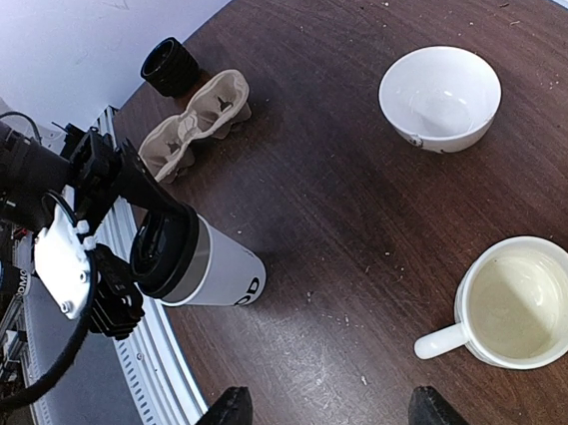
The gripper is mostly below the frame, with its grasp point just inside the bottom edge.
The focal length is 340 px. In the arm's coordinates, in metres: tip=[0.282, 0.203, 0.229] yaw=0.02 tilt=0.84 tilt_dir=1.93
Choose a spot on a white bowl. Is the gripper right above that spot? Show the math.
White bowl: at (440, 93)
Spot straight below the gripper: (414, 365)
Offset right in the picture ~ 0.061 m
Offset up in the picture ~ 0.269 m
Picture right, in the arm's axes = (cos(yaw), sin(yaw)) = (cos(0.02), sin(0.02)) = (1.000, 0.020)
Picture up, in the arm's axes = (-sin(yaw), cos(yaw)) = (-0.020, 1.000)
Move = offset right * picture right + offset up * picture up = 0.061 * (1.000, 0.020) + 0.269 * (-0.020, 1.000) = (0.056, 0.270) m
Goal = tip + move = (0.282, 0.203) + (0.056, 0.270) = (0.338, 0.473) m
Distance to move = sqrt(0.056**2 + 0.270**2) = 0.276 m
Lined up (within 0.02 m)? 0.276 >= 0.02, so no
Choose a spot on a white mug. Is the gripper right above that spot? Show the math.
White mug: at (522, 295)
Spot straight below the gripper: (414, 365)
Offset right in the picture ~ 0.102 m
Offset up in the picture ~ 0.051 m
Picture right, in the arm's axes = (cos(yaw), sin(yaw)) = (cos(0.02), sin(0.02)) = (1.000, 0.020)
Picture up, in the arm's axes = (-sin(yaw), cos(yaw)) = (-0.020, 1.000)
Move = offset right * picture right + offset up * picture up = 0.102 * (1.000, 0.020) + 0.051 * (-0.020, 1.000) = (0.101, 0.053) m
Goal = tip + move = (0.282, 0.203) + (0.101, 0.053) = (0.383, 0.256) m
Distance to move = sqrt(0.101**2 + 0.053**2) = 0.114 m
Lined up (within 0.02 m)? 0.114 >= 0.02, so no
